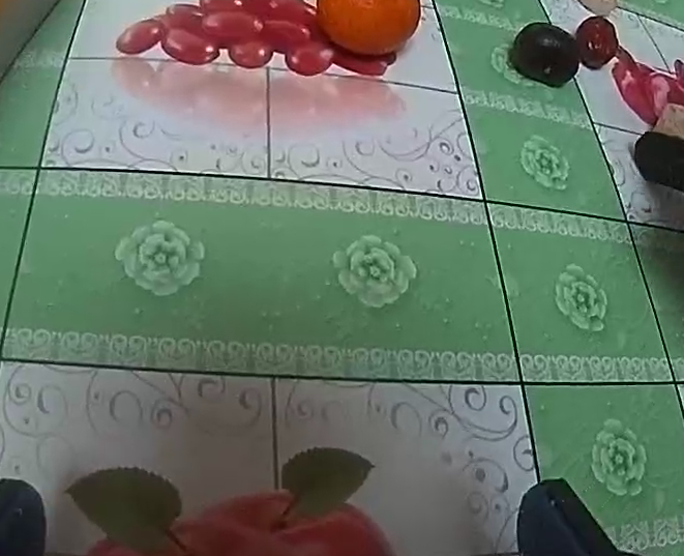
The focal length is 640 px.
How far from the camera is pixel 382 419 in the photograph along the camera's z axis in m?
0.15

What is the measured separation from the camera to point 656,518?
0.509 ft

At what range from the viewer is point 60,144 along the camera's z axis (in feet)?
0.56

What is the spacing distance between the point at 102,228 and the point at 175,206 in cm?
2.1

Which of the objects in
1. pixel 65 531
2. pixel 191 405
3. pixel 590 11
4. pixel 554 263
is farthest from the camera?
pixel 590 11

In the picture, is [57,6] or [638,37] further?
[638,37]

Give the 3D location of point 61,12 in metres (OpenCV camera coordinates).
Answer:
(-0.098, -0.096, 0.198)

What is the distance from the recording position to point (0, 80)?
176mm

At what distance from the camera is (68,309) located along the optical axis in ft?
0.48

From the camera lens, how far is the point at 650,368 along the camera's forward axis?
0.18 m

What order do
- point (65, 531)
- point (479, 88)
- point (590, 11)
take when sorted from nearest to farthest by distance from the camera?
point (65, 531)
point (479, 88)
point (590, 11)

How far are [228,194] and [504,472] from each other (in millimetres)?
105

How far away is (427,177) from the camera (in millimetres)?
195

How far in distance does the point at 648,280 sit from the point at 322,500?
13.3 centimetres

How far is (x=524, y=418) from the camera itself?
0.16 metres

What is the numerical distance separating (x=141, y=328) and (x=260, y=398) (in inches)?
1.33

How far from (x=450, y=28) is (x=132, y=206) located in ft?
0.48

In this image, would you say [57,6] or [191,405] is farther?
[57,6]

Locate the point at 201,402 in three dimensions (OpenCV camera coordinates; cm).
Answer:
(-3.3, 2.9, 14.4)

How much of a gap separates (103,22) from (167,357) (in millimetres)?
127

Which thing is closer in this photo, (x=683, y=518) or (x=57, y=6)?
(x=683, y=518)

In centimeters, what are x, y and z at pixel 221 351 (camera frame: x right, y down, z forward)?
(-2.9, 1.8, 15.2)

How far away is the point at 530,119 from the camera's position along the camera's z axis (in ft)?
0.72
